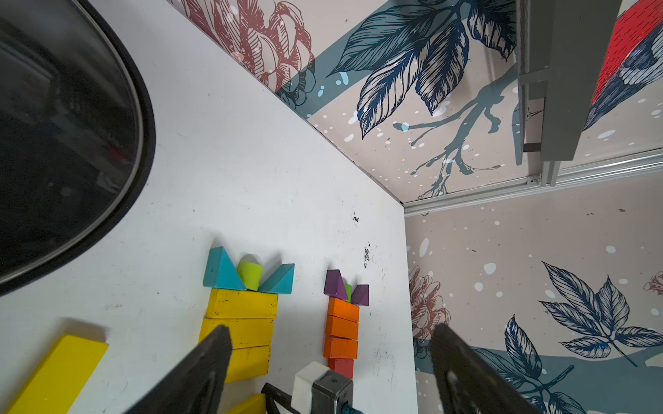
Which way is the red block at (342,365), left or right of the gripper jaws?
Right
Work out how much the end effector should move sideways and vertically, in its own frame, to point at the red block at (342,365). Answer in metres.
Right: 0.021 metres / down: 0.341 metres
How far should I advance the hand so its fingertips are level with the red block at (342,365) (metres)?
Approx. 0.183 metres
